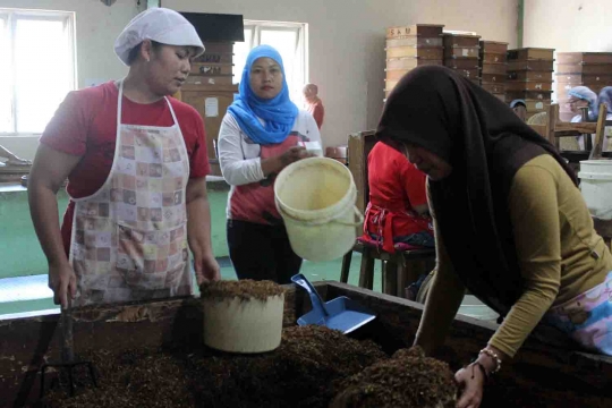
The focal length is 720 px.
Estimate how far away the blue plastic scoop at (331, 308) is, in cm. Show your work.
Edge pixels: (291, 278), (374, 320)
Physical span ≈ 26.0 cm
Span in pixels = √((374 - 291)² + (320 - 278)²) = 93 px
Distance from the camera = focal length × physical span / span in pixels = 720 × 26.0 / 93 = 201.3 cm
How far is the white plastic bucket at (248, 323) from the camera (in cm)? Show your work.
Edge pixels: (203, 323), (282, 323)
Physical span ≈ 18.5 cm
Span in pixels = 282 - 203 = 79 px
Distance from the camera = focal length × physical span / span in pixels = 720 × 18.5 / 79 = 168.6 cm
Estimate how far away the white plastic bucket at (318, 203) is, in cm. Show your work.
Edge pixels: (318, 156), (318, 262)
Physical span ≈ 30.4 cm
Span in pixels = 262 - 156 = 106 px
Distance from the camera = focal length × physical span / span in pixels = 720 × 30.4 / 106 = 206.5 cm
